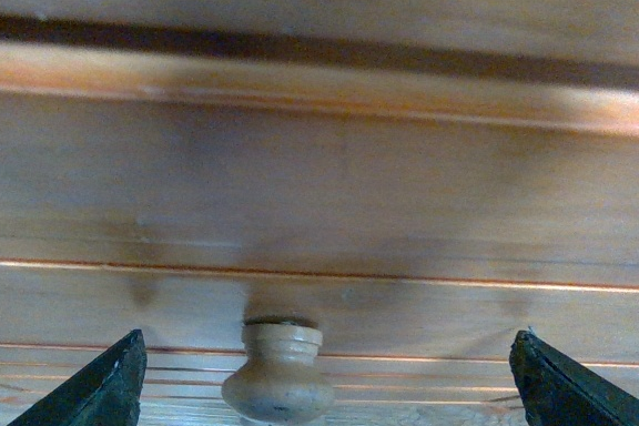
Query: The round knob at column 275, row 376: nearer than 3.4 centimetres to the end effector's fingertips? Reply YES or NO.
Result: YES.
